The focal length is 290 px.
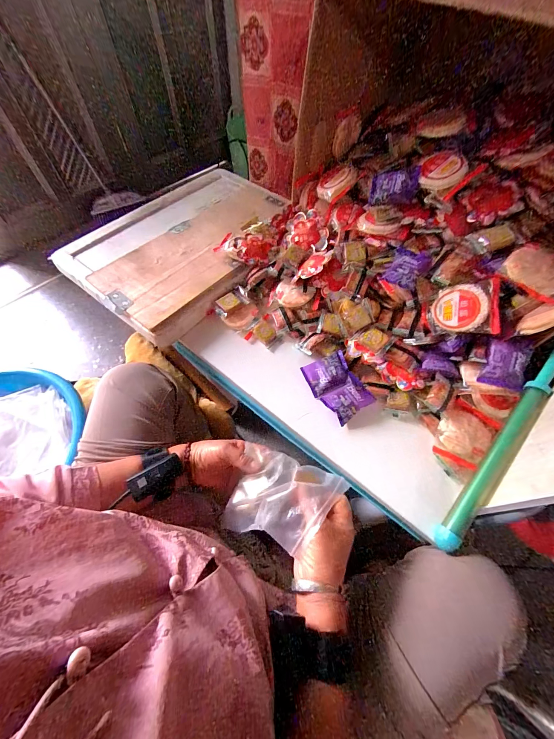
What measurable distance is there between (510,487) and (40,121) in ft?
6.338

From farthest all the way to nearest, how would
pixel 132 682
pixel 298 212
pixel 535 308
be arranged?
pixel 298 212, pixel 535 308, pixel 132 682

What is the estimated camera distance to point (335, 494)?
38.8cm

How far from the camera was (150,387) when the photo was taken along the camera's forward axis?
19.97 inches

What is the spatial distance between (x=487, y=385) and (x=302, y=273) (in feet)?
1.230

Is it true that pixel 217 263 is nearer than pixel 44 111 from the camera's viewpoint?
Yes

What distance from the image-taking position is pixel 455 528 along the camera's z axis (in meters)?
0.386

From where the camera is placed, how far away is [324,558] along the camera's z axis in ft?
1.108

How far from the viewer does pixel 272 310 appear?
60.3 centimetres

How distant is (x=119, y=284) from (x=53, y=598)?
0.578m

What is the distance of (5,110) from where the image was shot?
1.128m

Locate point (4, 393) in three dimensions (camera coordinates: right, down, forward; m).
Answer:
(-0.548, 0.049, 0.576)

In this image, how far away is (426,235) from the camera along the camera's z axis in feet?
1.696

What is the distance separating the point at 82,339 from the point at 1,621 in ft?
4.099

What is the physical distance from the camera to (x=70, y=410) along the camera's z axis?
55.2cm

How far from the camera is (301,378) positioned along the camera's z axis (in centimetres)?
54.3

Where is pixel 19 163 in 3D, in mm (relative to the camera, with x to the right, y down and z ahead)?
(-1148, -920, 1273)

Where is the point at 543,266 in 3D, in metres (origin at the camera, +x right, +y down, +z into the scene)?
(0.399, -0.154, 0.428)

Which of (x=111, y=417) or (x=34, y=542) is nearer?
(x=34, y=542)

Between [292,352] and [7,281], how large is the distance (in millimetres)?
1692

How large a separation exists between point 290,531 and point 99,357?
1066 mm

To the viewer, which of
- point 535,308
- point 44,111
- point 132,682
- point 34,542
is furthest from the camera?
point 44,111

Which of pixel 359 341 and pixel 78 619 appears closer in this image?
pixel 78 619
